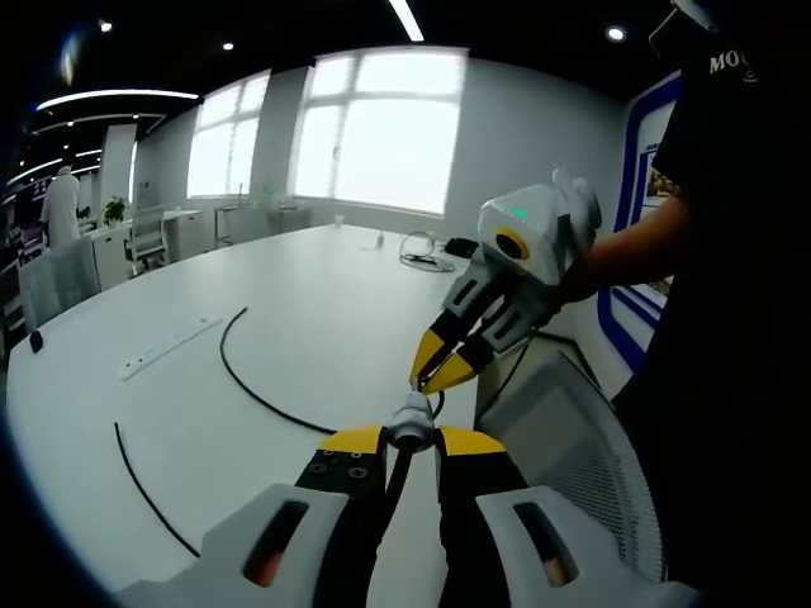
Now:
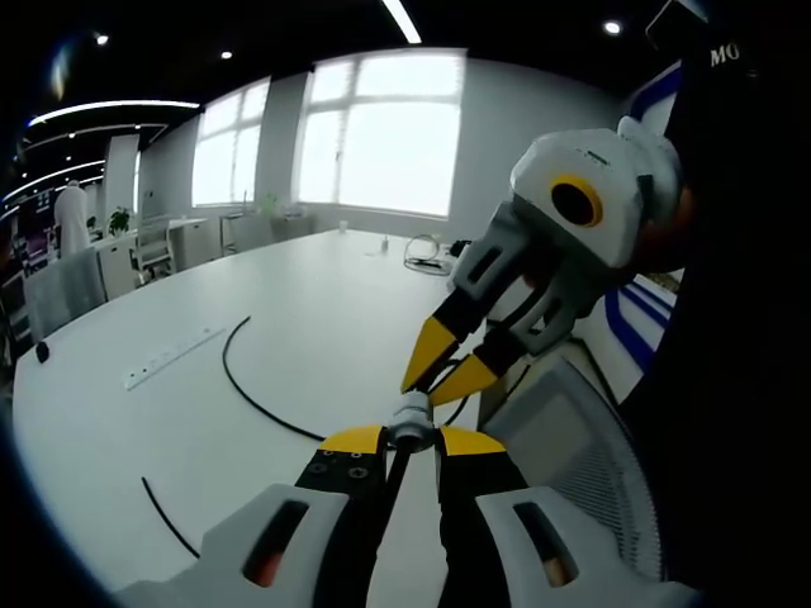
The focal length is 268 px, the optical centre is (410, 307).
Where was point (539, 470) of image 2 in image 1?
[537, 462]
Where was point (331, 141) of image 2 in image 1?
[329, 136]
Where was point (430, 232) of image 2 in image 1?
[425, 229]
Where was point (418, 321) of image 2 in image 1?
[415, 316]
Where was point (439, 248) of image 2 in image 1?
[434, 245]
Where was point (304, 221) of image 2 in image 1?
[300, 214]
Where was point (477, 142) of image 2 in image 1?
[475, 141]
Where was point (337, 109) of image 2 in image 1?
[336, 104]
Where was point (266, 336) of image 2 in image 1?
[263, 327]
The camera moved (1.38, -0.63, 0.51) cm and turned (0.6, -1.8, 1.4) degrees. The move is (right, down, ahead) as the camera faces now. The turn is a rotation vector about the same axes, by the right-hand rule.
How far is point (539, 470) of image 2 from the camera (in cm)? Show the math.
Match in image 1: (537, 462)
Lens distortion: too large to triangulate
Depth by eye ≈ 24.8 cm
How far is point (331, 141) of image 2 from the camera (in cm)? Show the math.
Match in image 1: (329, 136)
Lens distortion: too large to triangulate
Depth by eye ≈ 238.0 cm
